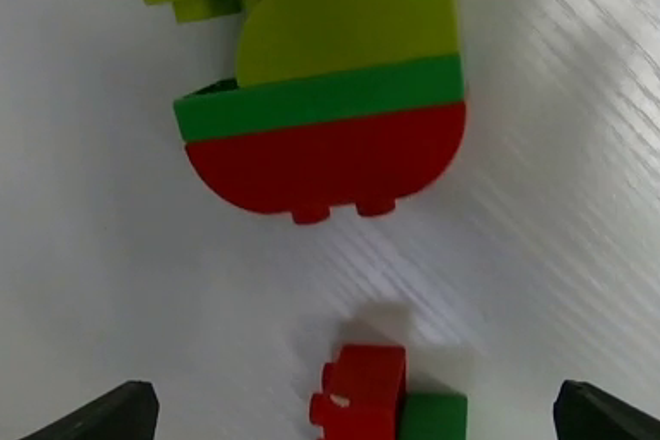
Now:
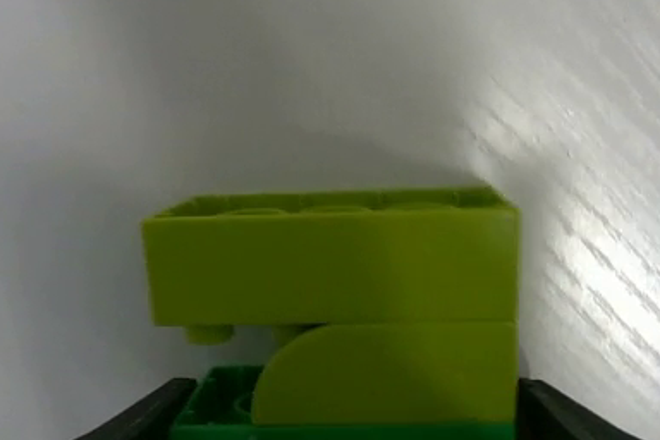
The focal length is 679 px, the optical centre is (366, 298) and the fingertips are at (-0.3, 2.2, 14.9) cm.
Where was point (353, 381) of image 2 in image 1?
[317, 37]
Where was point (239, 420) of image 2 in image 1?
[229, 89]
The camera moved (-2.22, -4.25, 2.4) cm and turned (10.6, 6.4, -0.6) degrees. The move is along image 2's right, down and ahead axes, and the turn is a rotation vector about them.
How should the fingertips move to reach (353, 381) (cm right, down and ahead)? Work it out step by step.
Same point in image 1: (317, 37)
Lens distortion: small
Corrected for the turn = (317, 37) rotated by (-10.6, -6.4, 0.6) degrees = (246, 170)
Shift in y = 170 − 381 = -211 px
Pixels from centre = 170 − 298 = -128 px
Depth = (focal length × move down − pixels from centre × move ahead) / shift = (679 × (-4.25) − (-128) × 2.4) / (-211) = (-2885.75 − (-307.2)) / (-211) = -2578.55 / (-211) = 12.2 cm
Right of the camera = (x − centre x) × depth / focal length = (353 − 366) × 12.2 / 679 = -0.2 cm
Down from the camera = (y − centre y) × depth / focal length = (381 − 298) × 12.2 / 679 = 1.5 cm
Offset = (right, down, depth) − fingertips = (-0.2, 1.5, 12.2) − (-0.3, 2.2, 14.9) = (0.1, -0.7, -2.7) cm
Is that point where the fingertips would close? no
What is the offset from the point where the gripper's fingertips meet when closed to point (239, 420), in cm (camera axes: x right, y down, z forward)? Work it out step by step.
Same point in image 1: (229, 89)
Lens distortion: small
Corrected for the turn = (229, 89) rotated by (-10.6, -6.4, 0.6) degrees = (156, 215)
Shift in y = 215 − 420 = -205 px
Pixels from centre = 215 − 298 = -83 px
Depth = (focal length × move down − pixels from centre × move ahead) / shift = (679 × (-4.25) − (-83) × 2.4) / (-205) = (-2885.75 − (-199.2)) / (-205) = -2686.55 / (-205) = 13.1 cm
Right of the camera = (x − centre x) × depth / focal length = (239 − 366) × 13.1 / 679 = -2.5 cm
Down from the camera = (y − centre y) × depth / focal length = (420 − 298) × 13.1 / 679 = 2.4 cm
Offset = (right, down, depth) − fingertips = (-2.5, 2.4, 13.1) − (-0.3, 2.2, 14.9) = (-2.2, 0.2, -1.8) cm
Is that point where the fingertips would close? maybe
